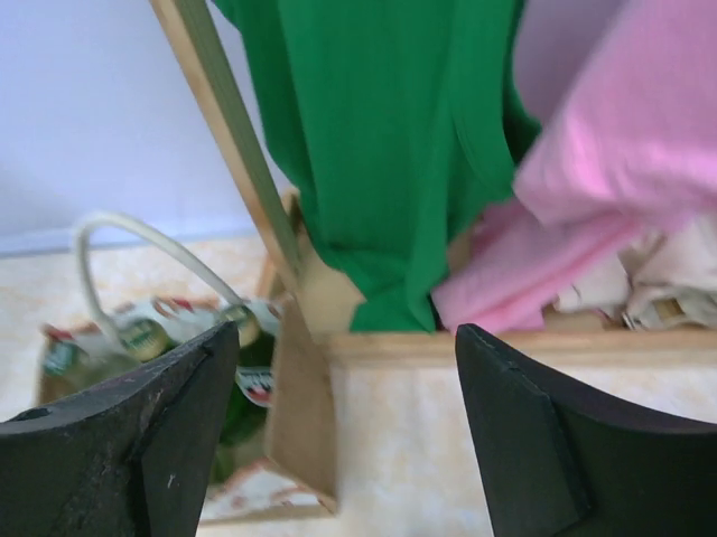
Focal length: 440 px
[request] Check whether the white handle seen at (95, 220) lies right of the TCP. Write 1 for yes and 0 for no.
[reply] 0
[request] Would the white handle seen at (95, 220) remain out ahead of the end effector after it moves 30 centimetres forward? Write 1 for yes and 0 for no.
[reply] 0
